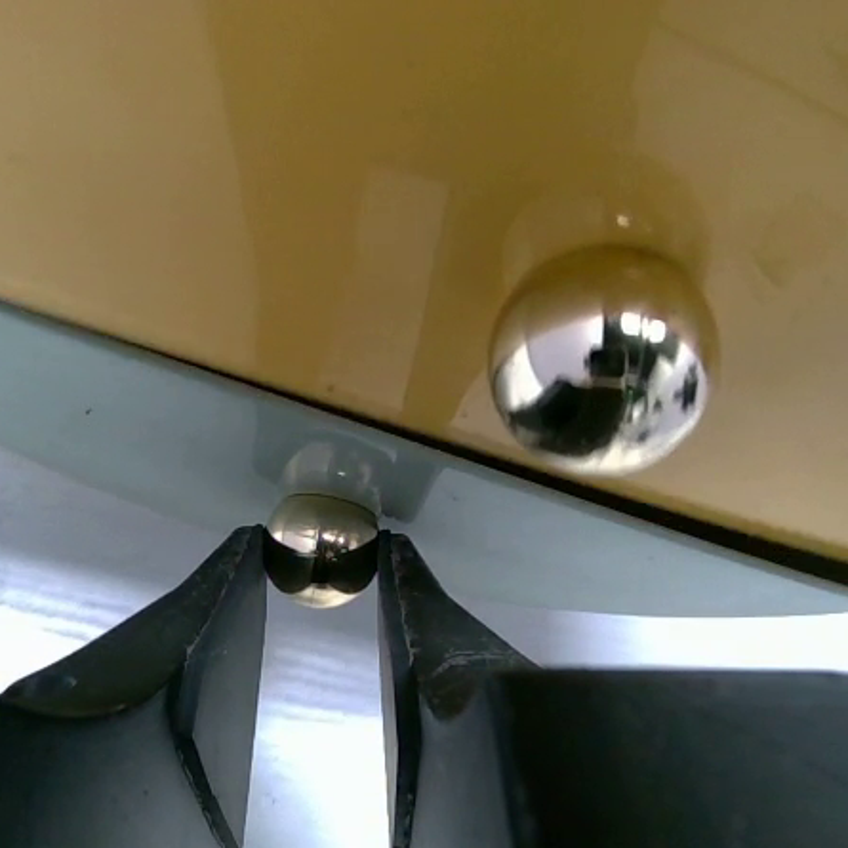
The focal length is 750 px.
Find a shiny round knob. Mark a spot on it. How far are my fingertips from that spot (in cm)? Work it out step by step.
Where the fingertips would meet: pixel (322, 549), depth ~ 14.9 cm
Shiny round knob: pixel (603, 343), depth ~ 7.2 cm
Forward = object depth - fingertip depth = 7.2 - 14.9 = -7.7 cm
Right of the fingertips ~ 3.0 cm
Down from the fingertips ~ -2.8 cm
Distance = sqrt(forward**2 + right**2 + down**2) = sqrt((-7.7)**2 + 3.0**2 + (-2.8)**2) = 8.7 cm
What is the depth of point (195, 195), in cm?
7.8
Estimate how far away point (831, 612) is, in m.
0.14
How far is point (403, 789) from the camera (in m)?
0.03
